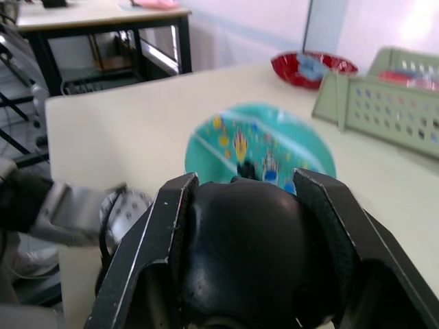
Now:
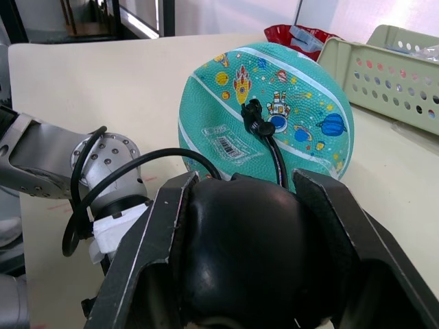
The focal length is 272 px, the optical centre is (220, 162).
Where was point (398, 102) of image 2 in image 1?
[400, 127]
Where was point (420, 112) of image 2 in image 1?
[421, 135]
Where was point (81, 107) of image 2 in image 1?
[107, 155]
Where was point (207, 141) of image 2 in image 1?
hidden
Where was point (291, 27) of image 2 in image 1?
[297, 54]
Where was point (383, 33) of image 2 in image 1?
[386, 55]
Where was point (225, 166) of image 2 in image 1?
hidden
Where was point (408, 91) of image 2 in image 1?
[408, 117]
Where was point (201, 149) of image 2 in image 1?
hidden
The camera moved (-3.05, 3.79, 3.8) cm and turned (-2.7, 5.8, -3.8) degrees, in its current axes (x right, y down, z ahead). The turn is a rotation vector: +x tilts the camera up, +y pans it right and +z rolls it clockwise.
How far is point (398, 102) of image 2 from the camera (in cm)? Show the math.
Match in image 1: (400, 127)
Lens distortion: small
Corrected for the turn = (400, 127) rotated by (2.7, -5.8, 3.8) degrees = (366, 127)
Shift in x = 366 - 398 = -32 px
Pixels from centre = 366 - 220 = 146 px
Depth = (focal length * move right - pixels from centre * move ahead) / shift = (272 * (-3.05) - 146 * 3.8) / (-32) = (-829.6 - 554.8) / (-32) = -1384.4 / (-32) = 43.3 cm
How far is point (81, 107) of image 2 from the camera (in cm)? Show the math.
Match in image 1: (107, 155)
Lens distortion: small
Corrected for the turn = (107, 155) rotated by (2.7, -5.8, 3.8) degrees = (74, 133)
Shift in y = 133 - 107 = 26 px
Pixels from centre = 133 - 162 = -29 px
Depth = (focal length * move down - pixels from centre * move ahead) / shift = (272 * 3.79 - (-29) * 3.8) / 26 = (1030.88 - (-110.2)) / 26 = 1141.08 / 26 = 43.9 cm
